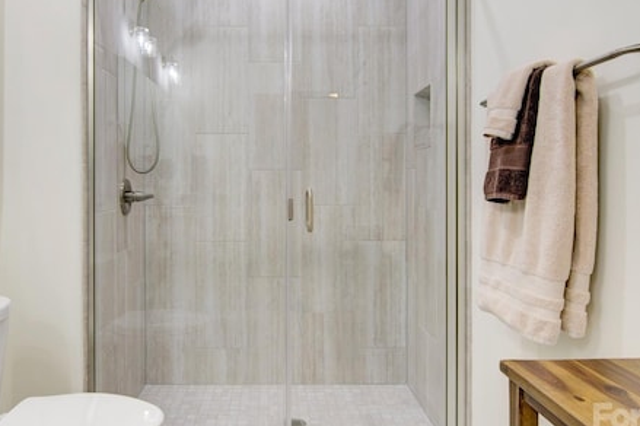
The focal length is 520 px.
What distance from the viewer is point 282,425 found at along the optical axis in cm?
211

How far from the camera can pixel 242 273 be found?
2.07 meters

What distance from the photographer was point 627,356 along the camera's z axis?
1.23 m

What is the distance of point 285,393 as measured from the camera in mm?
2101

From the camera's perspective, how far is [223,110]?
201cm

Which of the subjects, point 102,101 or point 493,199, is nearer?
point 493,199

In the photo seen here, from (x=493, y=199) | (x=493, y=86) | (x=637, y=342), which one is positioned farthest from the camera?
(x=493, y=86)

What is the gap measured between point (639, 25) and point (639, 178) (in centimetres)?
33

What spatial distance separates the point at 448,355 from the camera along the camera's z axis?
2.12 meters

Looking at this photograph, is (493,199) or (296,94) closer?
(493,199)

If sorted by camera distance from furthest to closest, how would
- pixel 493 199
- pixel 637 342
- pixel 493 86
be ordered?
pixel 493 86 → pixel 493 199 → pixel 637 342

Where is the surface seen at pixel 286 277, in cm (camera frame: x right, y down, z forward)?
(-14, 25, 208)

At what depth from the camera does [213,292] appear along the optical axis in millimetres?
2076

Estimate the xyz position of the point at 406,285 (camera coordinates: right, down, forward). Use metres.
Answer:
(0.33, 0.28, 2.12)

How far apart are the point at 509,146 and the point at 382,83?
734 mm

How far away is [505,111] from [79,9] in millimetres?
1532

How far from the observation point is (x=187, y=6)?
1966mm

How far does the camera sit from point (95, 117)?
192cm

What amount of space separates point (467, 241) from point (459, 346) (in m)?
0.41

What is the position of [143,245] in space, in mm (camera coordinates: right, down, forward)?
(-704, 131, 2044)

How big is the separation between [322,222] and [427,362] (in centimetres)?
68

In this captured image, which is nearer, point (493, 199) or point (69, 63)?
point (493, 199)

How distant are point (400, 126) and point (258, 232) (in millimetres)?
694
